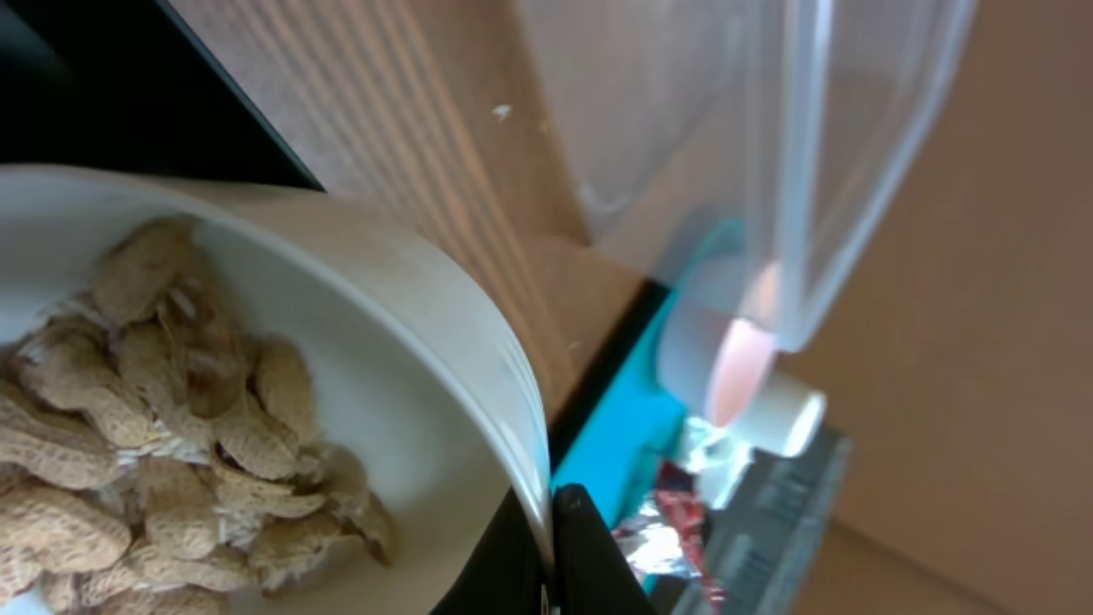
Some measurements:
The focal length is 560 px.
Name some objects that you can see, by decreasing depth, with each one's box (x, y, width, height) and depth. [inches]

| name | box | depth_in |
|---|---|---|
| red candy wrapper | [615, 461, 111, 151] | 15.6 |
| clear plastic container | [521, 0, 452, 352] | 5.5 |
| peanut | [249, 512, 111, 82] | 5.0 |
| peanut | [126, 540, 127, 53] | 4.8 |
| peanut | [79, 559, 59, 49] | 4.5 |
| peanut | [138, 458, 81, 102] | 4.5 |
| peanut | [0, 483, 132, 89] | 4.2 |
| peanut | [118, 325, 95, 121] | 4.1 |
| peanut | [0, 383, 120, 107] | 4.0 |
| peanut | [15, 326, 146, 122] | 3.9 |
| peanut | [92, 219, 101, 107] | 3.9 |

